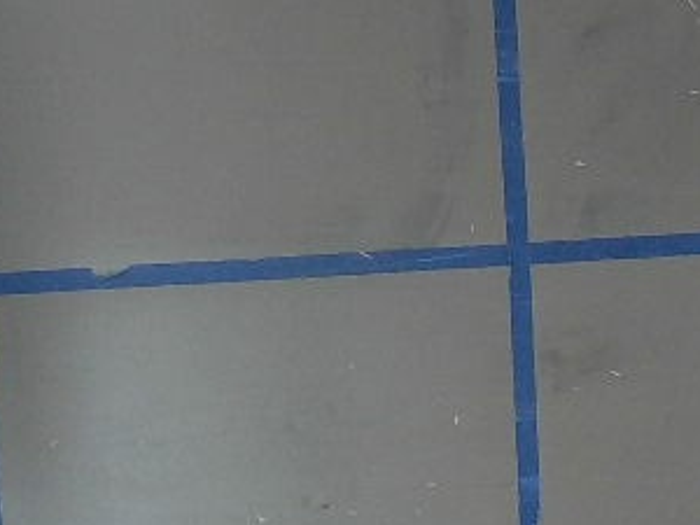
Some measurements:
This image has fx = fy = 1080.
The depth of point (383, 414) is 0.48 meters.
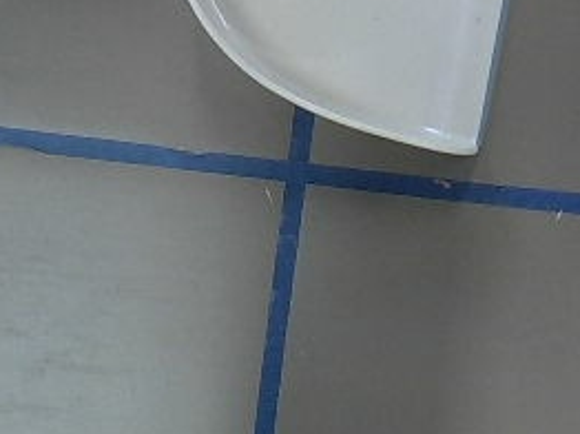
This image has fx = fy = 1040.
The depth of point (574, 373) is 0.51 meters.
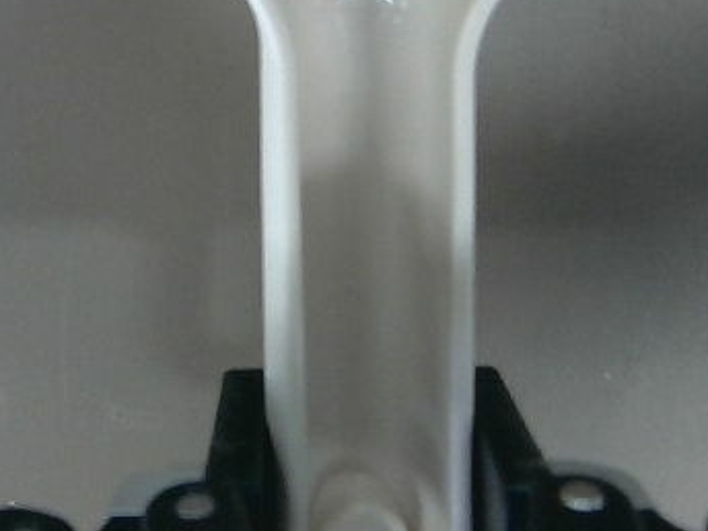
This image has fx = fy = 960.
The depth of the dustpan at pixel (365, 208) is 0.15 meters.
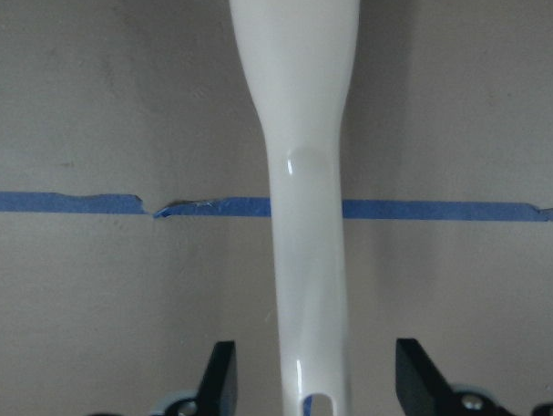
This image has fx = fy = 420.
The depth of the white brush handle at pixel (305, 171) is 0.13 meters.
